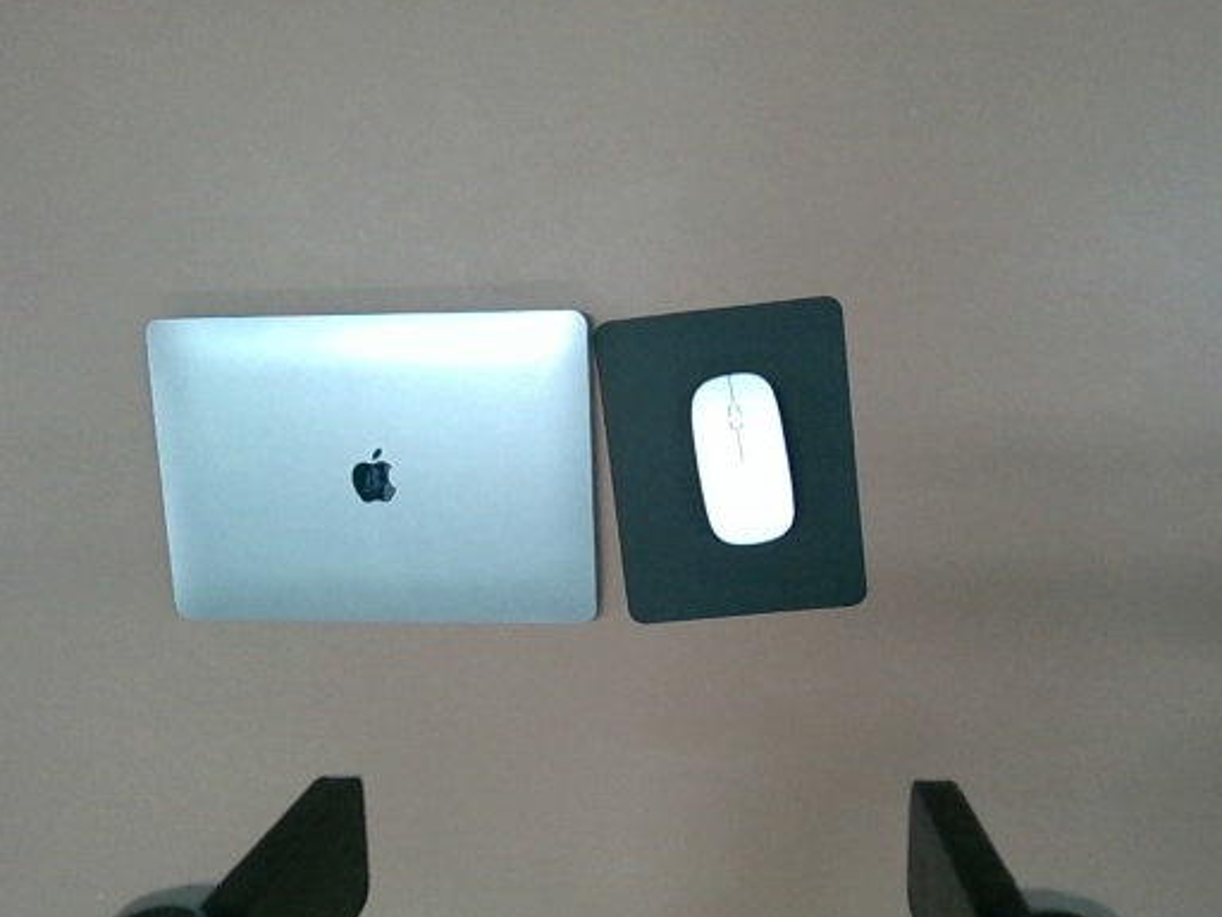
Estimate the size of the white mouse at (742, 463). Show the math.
Real span: about 11.2 cm
Endpoints: (728, 376), (756, 543)
Span in the image = sqrt((756 - 728)^2 + (543 - 376)^2) = 169 px
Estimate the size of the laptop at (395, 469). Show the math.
Real span: about 30.5 cm
Endpoints: (161, 475), (591, 465)
Span in the image = sqrt((591 - 161)^2 + (475 - 465)^2) = 430 px
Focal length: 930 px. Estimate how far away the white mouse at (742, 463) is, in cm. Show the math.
Distance from the camera = focal length * real span / span in the image = 930 * 11.2 / 169 = 61.6 cm
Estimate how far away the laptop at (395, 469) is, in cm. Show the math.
Distance from the camera = focal length * real span / span in the image = 930 * 30.5 / 430 = 66.0 cm
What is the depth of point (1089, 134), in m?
0.579
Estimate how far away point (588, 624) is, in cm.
64.7
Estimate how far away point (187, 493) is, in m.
0.644
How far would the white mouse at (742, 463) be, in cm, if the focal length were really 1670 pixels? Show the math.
Distance from the camera = focal length * real span / span in the image = 1670 * 11.2 / 169 = 110.7 cm
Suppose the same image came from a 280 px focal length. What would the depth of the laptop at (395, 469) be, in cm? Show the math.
Distance from the camera = focal length * real span / span in the image = 280 * 30.5 / 430 = 19.9 cm
